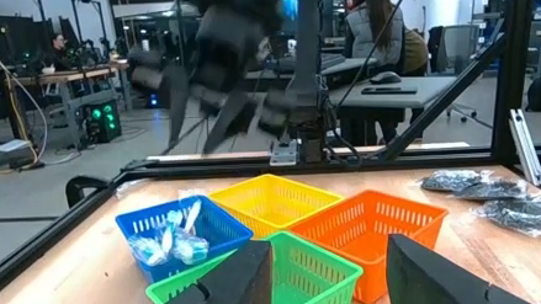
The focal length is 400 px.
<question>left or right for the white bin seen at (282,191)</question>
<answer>I can't tell, because I don't see any white bin.</answer>
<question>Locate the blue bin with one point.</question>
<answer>(146,219)</answer>
